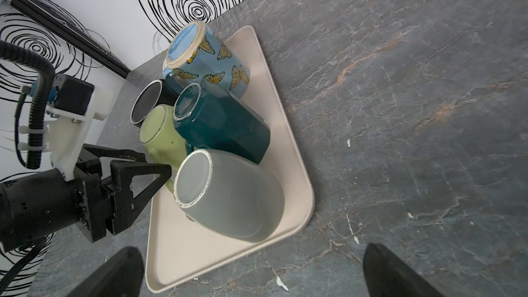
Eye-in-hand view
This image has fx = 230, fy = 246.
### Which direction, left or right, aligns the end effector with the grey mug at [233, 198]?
Left, judging by the image.

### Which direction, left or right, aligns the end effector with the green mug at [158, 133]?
Left, judging by the image.

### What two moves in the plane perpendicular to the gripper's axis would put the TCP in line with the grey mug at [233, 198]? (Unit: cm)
The in-plane displacement from the gripper axis to the grey mug at [233, 198] amounts to 1.5 cm left and 6.3 cm down.

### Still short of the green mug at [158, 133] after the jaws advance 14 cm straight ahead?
yes

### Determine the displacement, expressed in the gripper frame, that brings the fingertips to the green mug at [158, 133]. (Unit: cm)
The gripper should go 11.6 cm left, 5.5 cm down and 19.8 cm forward.

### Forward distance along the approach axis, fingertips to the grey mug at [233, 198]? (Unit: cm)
The grey mug at [233, 198] is 9.8 cm ahead.

